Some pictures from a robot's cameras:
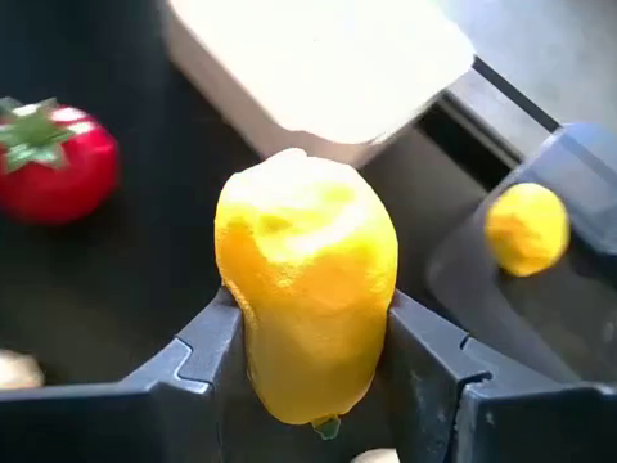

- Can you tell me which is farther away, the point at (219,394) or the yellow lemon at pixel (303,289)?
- the yellow lemon at pixel (303,289)
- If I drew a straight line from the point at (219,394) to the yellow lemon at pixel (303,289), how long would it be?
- about 3.2 centimeters
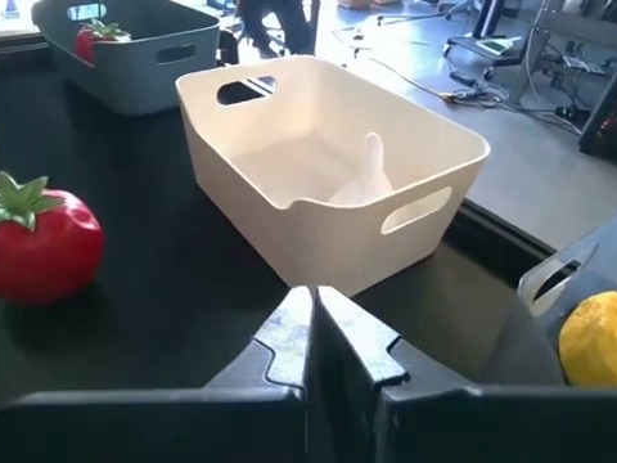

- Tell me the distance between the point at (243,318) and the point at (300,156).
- about 18.5 centimeters
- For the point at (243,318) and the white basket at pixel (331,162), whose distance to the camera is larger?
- the white basket at pixel (331,162)
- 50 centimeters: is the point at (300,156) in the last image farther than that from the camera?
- no
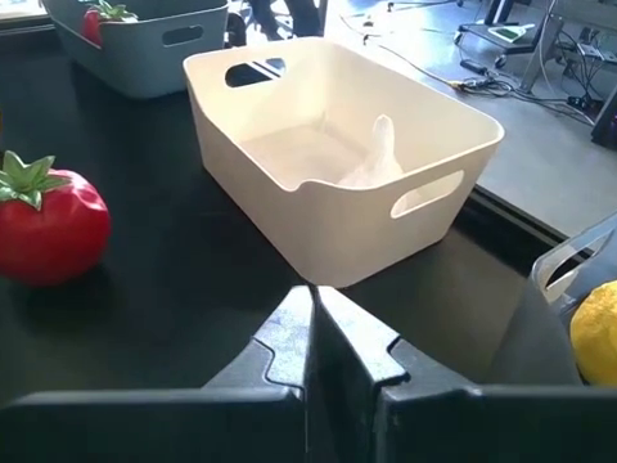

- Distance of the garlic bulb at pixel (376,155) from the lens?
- about 26.9 centimeters
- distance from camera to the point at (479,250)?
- about 30.3 centimeters
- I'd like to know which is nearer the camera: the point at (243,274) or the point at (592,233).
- the point at (592,233)
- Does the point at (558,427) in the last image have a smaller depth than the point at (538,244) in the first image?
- yes
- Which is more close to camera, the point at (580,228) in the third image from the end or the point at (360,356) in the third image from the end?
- the point at (360,356) in the third image from the end
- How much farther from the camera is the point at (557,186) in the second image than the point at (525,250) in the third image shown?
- 172.8 centimeters
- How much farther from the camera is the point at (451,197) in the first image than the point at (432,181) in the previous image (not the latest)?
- 10.9 centimeters
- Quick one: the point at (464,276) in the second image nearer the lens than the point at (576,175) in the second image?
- yes
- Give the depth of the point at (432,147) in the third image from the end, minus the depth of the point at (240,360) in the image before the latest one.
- 29.0 centimeters
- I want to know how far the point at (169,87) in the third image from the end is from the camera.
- about 31.3 centimeters
